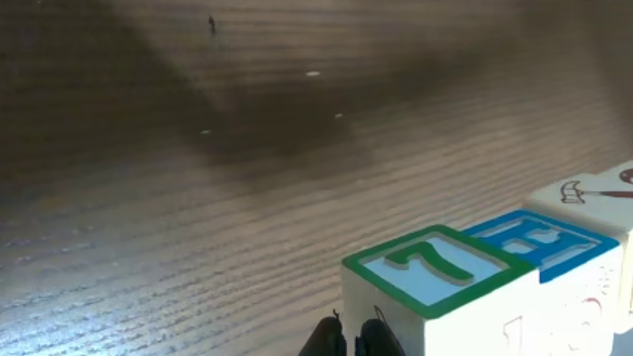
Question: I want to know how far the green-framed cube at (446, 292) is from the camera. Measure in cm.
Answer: That's 8.9 centimeters.

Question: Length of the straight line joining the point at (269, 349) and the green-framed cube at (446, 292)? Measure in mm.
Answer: ~92 millimeters

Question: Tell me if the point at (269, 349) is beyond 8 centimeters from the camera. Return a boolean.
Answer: true

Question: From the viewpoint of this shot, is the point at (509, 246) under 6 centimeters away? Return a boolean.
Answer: false

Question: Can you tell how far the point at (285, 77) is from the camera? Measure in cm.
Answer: Maybe 16.0 centimeters.

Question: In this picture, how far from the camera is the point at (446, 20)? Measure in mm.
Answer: 208 millimeters from the camera.

